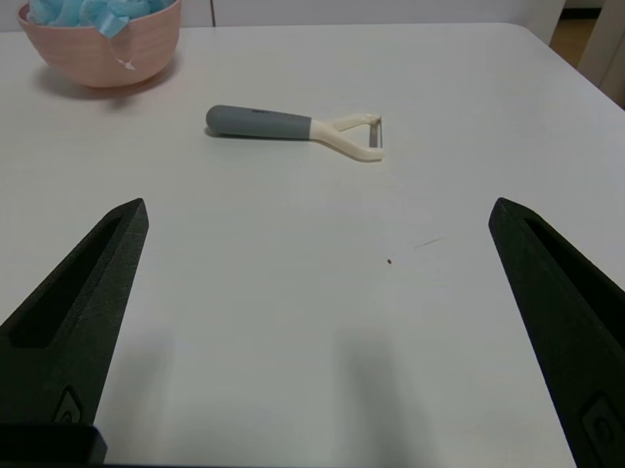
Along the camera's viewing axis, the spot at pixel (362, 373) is 8.4in out.
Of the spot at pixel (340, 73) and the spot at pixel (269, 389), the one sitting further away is the spot at pixel (340, 73).
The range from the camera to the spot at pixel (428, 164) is 13.6in.
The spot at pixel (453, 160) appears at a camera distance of 13.7in.
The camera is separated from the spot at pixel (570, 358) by 3.4in.
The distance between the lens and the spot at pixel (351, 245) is 10.9in.
